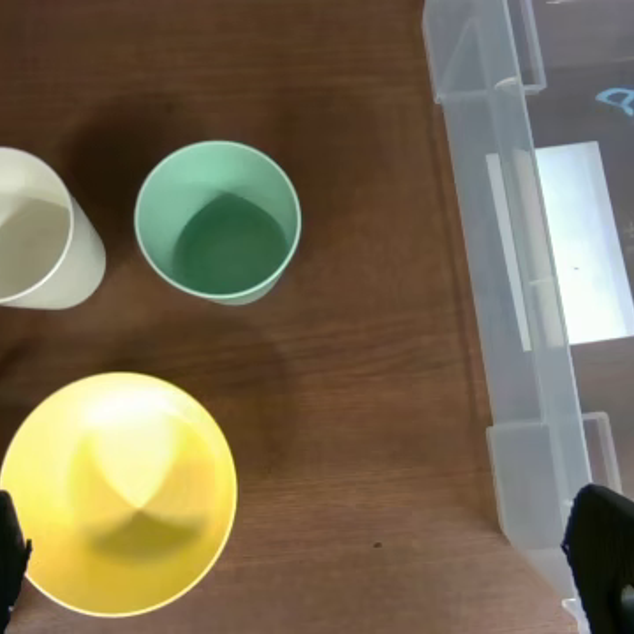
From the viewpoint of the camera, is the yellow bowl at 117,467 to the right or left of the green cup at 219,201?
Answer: Left
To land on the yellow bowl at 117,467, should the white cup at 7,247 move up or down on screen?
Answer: Down
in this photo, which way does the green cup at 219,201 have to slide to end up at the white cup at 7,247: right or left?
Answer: Left
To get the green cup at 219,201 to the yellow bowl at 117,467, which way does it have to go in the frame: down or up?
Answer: Down
